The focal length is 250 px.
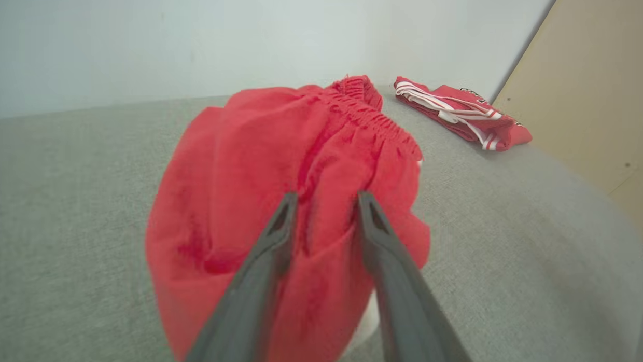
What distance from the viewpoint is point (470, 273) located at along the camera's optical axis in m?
0.19

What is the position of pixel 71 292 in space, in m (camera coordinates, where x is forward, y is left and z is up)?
(0.115, 0.124, -0.055)

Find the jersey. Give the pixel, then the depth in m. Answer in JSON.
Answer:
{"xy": [458, 112], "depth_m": 0.336}

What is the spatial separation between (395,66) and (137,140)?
65.3 centimetres

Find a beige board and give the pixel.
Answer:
[588,98]

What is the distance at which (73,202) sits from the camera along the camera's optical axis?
154mm

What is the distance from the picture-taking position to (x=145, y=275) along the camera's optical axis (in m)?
0.13

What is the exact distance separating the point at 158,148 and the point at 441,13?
0.77 meters

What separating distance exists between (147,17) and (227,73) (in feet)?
0.45

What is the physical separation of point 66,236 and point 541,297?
0.34 m

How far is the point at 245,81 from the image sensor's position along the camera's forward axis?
19.08 inches

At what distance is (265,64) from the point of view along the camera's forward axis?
1.598 feet

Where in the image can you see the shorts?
(251, 166)

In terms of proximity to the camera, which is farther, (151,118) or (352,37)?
(352,37)

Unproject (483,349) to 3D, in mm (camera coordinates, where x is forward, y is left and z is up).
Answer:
(149, -104, -108)

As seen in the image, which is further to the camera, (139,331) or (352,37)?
(352,37)

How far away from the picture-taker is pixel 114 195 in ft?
0.54

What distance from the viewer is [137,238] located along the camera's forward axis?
14.5cm

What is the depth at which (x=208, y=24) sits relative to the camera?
0.40 m

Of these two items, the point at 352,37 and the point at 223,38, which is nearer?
the point at 223,38
